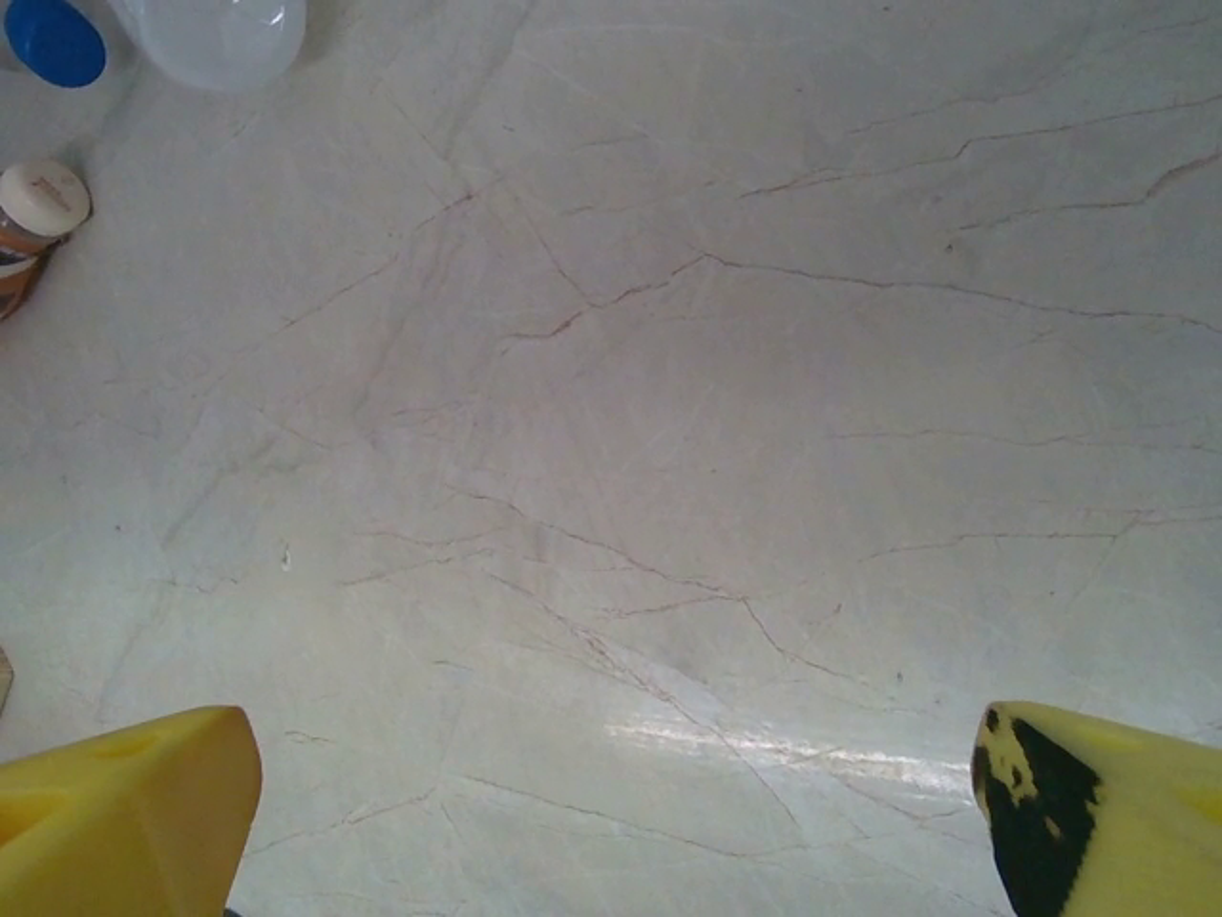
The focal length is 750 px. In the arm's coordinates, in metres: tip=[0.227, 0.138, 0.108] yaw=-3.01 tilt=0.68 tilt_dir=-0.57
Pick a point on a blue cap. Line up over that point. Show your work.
Blue cap: pixel (54, 39)
Spot straight below the gripper: (836, 593)
Offset right in the image ≈ -0.292 m
Offset up in the image ≈ 0.196 m
Image right, in the arm's axes = (cos(yaw), sin(yaw)) = (cos(-3.01), sin(-3.01)) = (-0.991, -0.131)
Image up, in the arm's axes = (-sin(yaw), cos(yaw)) = (0.131, -0.991)
Move = offset right · image right + offset up · image up = -0.292 · (-0.991, -0.131) + 0.196 · (0.131, -0.991) = (0.315, -0.156) m
Target = tip + move = (0.227, 0.138) + (0.315, -0.156) = (0.542, -0.018) m
Length of the move = √(0.315² + (-0.156)²) = 0.352 m
Lined up already (within 0.02 m)? 0.352 ≥ 0.02, so no
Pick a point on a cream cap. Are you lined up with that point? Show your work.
Cream cap: pixel (39, 201)
Spot straight below the gripper: (836, 593)
Offset right in the image ≈ -0.352 m
Offset up in the image ≈ 0.147 m
Image right, in the arm's axes = (cos(yaw), sin(yaw)) = (cos(-3.01), sin(-3.01)) = (-0.991, -0.131)
Image up, in the arm's axes = (-sin(yaw), cos(yaw)) = (0.131, -0.991)
Move = offset right · image right + offset up · image up = -0.352 · (-0.991, -0.131) + 0.147 · (0.131, -0.991) = (0.368, -0.100) m
Target = tip + move = (0.227, 0.138) + (0.368, -0.100) = (0.595, 0.038) m
Length of the move = √(0.368² + (-0.100)²) = 0.381 m
Lined up (within 0.02 m)? 0.381 ≥ 0.02, so no
